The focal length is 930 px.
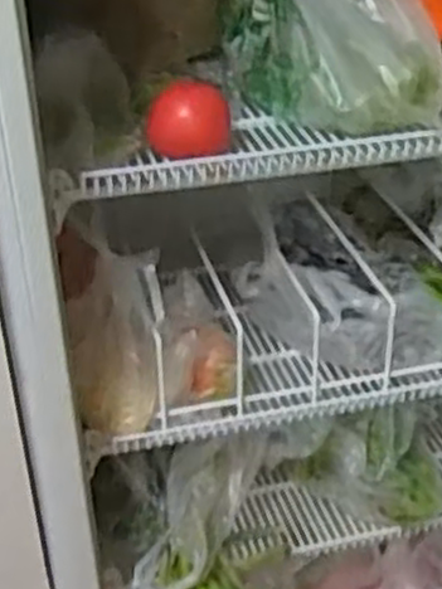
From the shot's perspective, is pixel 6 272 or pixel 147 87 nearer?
pixel 6 272

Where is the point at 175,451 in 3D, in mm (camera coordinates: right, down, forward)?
(-49, 171, 999)

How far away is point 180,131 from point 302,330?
0.307 metres

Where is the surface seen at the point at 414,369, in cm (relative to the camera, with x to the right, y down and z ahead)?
(20.0, 7.8, 96.0)

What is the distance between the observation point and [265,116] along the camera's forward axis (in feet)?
2.862

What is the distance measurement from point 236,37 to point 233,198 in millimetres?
274

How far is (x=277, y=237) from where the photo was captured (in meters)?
1.078

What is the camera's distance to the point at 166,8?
33.64 inches

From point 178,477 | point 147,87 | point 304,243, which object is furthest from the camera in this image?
point 304,243

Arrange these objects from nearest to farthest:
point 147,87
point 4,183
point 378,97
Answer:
point 4,183 → point 378,97 → point 147,87

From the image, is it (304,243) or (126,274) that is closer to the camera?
(126,274)

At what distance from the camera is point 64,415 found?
0.786 meters

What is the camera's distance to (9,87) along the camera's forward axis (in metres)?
0.633

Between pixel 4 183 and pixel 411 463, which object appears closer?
pixel 4 183

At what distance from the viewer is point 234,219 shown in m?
1.110

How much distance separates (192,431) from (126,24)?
385mm

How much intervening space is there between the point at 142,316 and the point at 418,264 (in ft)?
1.228

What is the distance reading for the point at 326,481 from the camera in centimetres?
108.0

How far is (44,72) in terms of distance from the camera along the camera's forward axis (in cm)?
77.7

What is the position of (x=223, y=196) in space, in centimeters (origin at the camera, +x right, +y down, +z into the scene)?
(0.3, -11.3, 109.6)

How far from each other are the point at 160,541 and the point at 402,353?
324 mm

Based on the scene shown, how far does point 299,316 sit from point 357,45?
32.2 cm

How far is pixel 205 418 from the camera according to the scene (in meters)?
0.917
